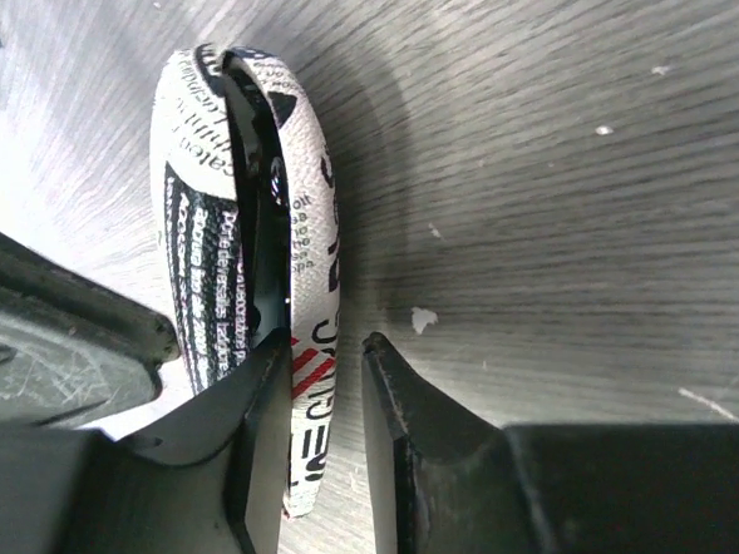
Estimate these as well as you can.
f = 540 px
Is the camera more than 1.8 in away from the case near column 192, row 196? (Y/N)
Y.
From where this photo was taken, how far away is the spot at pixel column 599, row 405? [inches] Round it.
About 4 in.
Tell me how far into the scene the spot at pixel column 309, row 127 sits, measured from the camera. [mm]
About 107 mm.
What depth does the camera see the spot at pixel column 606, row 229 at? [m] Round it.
About 0.10 m.
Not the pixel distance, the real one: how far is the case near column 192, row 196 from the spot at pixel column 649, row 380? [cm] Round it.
About 9 cm.
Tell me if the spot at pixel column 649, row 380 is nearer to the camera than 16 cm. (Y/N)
Y.
